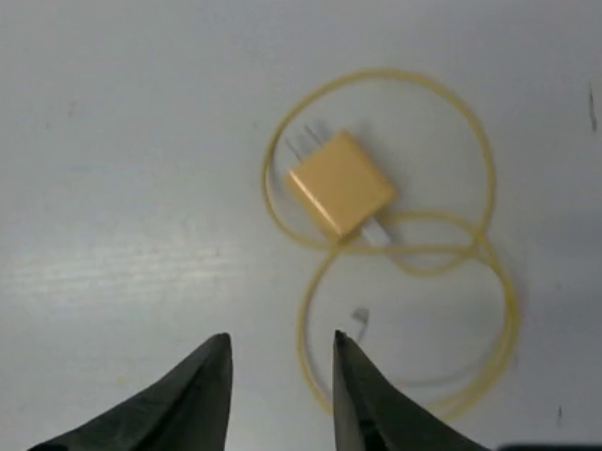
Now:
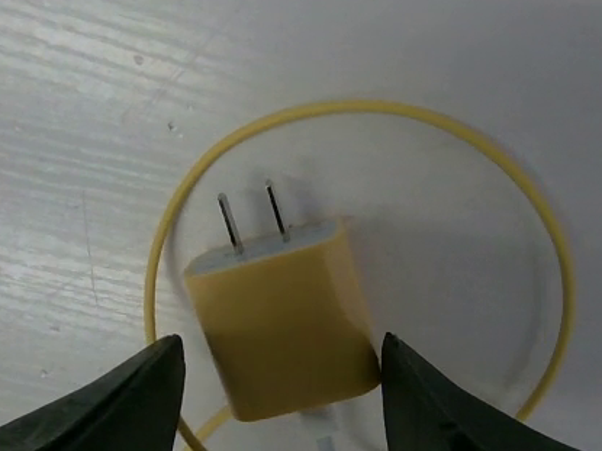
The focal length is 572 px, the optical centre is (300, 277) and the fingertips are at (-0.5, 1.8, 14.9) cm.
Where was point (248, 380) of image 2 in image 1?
[332, 211]
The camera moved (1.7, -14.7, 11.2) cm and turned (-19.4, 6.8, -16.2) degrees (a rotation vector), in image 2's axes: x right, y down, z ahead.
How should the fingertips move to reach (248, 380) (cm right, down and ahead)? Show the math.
Match in image 1: (332, 211)
Lens distortion: small
Without the rotation = (332, 211) rotated by (19.4, -6.8, 16.2) degrees = (312, 4)
Parallax in y = 4 - 380 = -376 px
Pixels from centre = 4 - 277 = -273 px
Depth = (focal length * move down - pixels from centre * move ahead) / parallax = (572 * (-14.7) - (-273) * 11.2) / (-376) = (-8408.4 - (-3057.6)) / (-376) = -5350.8 / (-376) = 14.2 cm
Right of the camera = (x - centre x) * depth / focal length = (248 - 300) * 14.2 / 572 = -1.3 cm
Down from the camera = (y - centre y) * depth / focal length = (380 - 277) * 14.2 / 572 = 2.6 cm
Offset = (right, down, depth) - fingertips = (-1.3, 2.6, 14.2) - (-0.5, 1.8, 14.9) = (-0.8, 0.8, -0.7) cm
If I closed now, would that point be between the fingertips? yes
